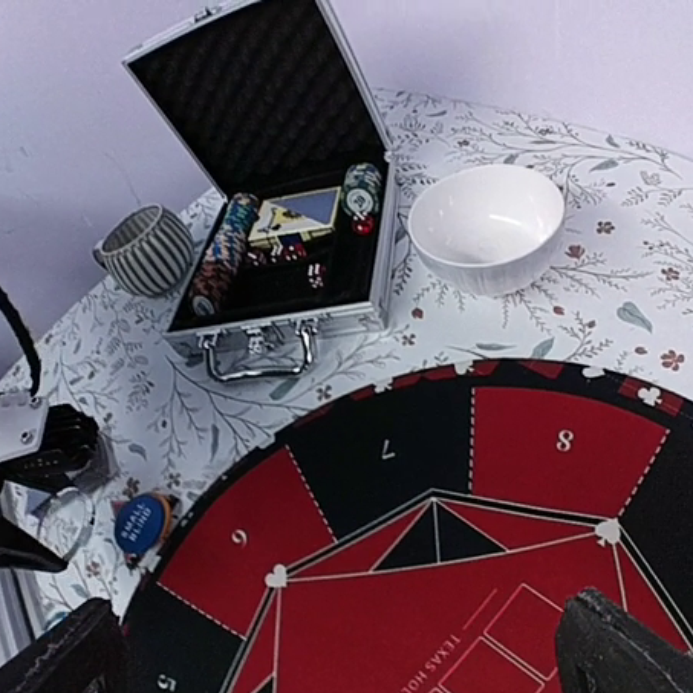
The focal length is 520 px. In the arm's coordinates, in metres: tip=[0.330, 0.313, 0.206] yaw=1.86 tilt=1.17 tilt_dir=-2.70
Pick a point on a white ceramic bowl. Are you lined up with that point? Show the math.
White ceramic bowl: pixel (487, 227)
Spot straight below the gripper: (471, 685)
Gap right in the picture ~ 0.071 m
Gap up in the picture ~ 0.314 m
Picture right, in the arm's axes = (cos(yaw), sin(yaw)) = (cos(1.86), sin(1.86)) = (-0.285, 0.958)
Picture up, in the arm's axes = (-sin(yaw), cos(yaw)) = (-0.958, -0.285)
Move = gap right * picture right + gap up * picture up = 0.071 * (-0.285, 0.958) + 0.314 * (-0.958, -0.285) = (-0.321, -0.021) m
New position = tip + move = (0.330, 0.313) + (-0.321, -0.021) = (0.009, 0.292) m
Length of the move = sqrt((-0.321)**2 + (-0.021)**2) = 0.322 m
Lined up (within 0.02 m)? 0.322 >= 0.02, so no
